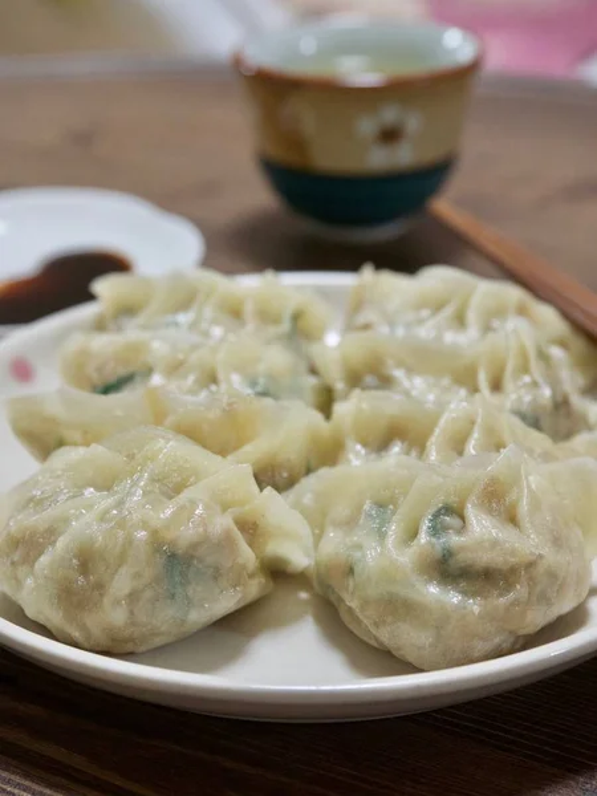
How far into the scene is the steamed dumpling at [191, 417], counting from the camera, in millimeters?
346 mm
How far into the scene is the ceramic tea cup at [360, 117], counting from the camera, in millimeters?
474 mm
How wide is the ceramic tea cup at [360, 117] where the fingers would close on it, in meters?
0.074 m
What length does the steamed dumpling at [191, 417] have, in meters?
0.078 m
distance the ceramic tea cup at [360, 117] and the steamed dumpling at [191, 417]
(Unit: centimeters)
16.6 cm
